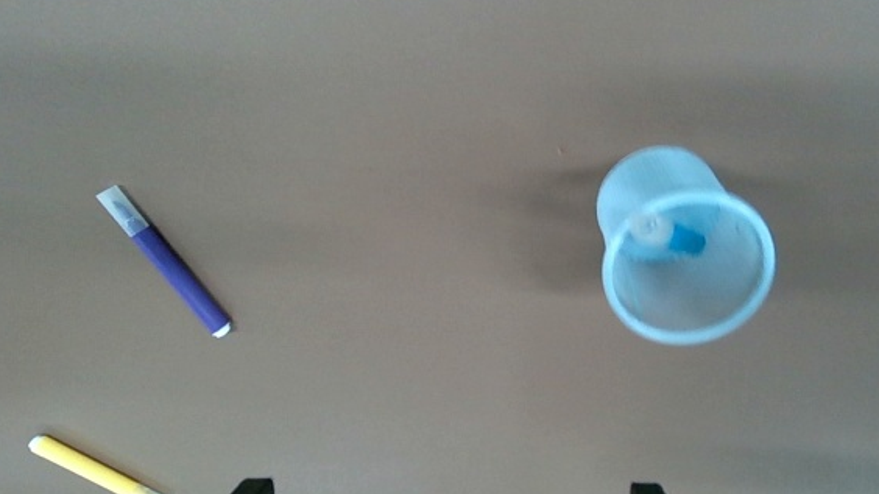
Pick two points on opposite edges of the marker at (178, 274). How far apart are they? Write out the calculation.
Real size ≈ 13.1 cm
Endpoints: (107, 191), (227, 332)
Apparent size = √((227 - 107)² + (332 - 191)²) = 185 px
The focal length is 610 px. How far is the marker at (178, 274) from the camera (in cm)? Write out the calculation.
Depth = focal length × real size / apparent size = 610 × 13.1 / 185 = 43.2 cm
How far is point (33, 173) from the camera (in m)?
0.427
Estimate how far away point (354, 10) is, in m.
0.362
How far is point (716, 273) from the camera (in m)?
0.377
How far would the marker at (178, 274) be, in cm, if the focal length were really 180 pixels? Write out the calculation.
Depth = focal length × real size / apparent size = 180 × 13.1 / 185 = 12.7 cm
